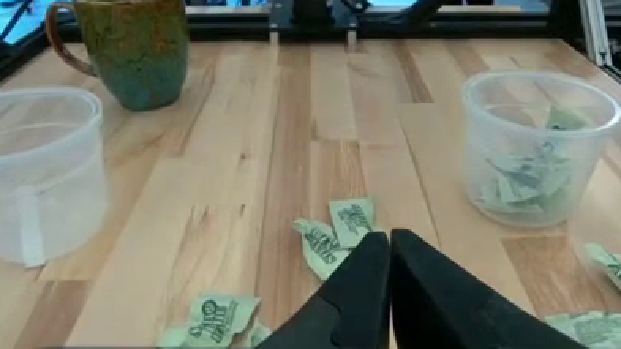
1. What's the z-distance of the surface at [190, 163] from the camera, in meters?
0.456 meters.
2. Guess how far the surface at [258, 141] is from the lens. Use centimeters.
48.8 centimeters.
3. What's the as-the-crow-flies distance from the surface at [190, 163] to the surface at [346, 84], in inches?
9.0 inches.
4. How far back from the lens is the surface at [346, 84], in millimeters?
602 millimeters.
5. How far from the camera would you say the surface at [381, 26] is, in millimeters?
748 millimeters.
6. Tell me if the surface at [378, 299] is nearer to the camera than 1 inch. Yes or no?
No.
